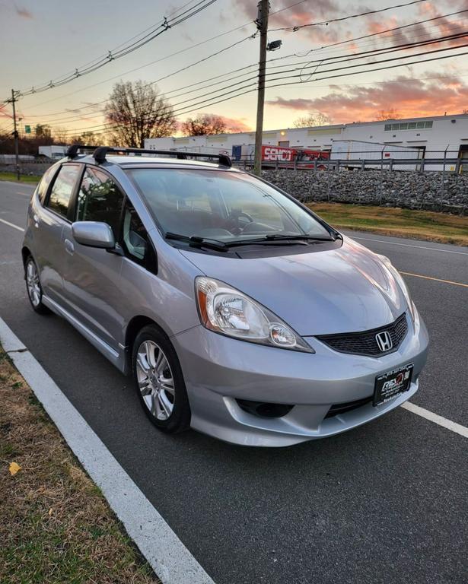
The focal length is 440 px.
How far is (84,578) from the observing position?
5.81ft

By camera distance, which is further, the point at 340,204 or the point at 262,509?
the point at 340,204

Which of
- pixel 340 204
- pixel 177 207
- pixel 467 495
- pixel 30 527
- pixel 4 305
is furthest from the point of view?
pixel 340 204

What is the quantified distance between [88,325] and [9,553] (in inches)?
77.2

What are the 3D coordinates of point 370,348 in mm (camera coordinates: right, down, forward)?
(758, 314, 2416)

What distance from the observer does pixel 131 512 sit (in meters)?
2.17

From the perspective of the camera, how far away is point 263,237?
324cm

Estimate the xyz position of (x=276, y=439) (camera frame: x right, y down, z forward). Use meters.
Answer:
(0.23, 0.79, 2.32)

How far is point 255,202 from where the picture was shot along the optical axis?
385cm

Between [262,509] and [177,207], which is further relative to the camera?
[177,207]

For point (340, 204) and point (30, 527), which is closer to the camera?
point (30, 527)

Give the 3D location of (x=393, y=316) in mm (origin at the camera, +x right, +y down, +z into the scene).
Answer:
(969, 150, 2648)

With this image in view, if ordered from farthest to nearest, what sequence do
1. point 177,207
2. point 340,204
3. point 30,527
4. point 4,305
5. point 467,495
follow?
point 340,204 → point 4,305 → point 177,207 → point 467,495 → point 30,527

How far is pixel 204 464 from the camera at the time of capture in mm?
2576

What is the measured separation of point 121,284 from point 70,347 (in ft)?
5.03

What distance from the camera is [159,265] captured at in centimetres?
272

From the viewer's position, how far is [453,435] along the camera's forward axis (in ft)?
9.55

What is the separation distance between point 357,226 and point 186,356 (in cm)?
1414

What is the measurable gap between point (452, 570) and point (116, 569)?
145 centimetres

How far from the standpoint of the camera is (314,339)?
2.32 metres

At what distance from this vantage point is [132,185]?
3211 mm

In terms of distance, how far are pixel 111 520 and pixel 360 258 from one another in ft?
7.53

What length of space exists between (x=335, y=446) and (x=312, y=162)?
2988 centimetres
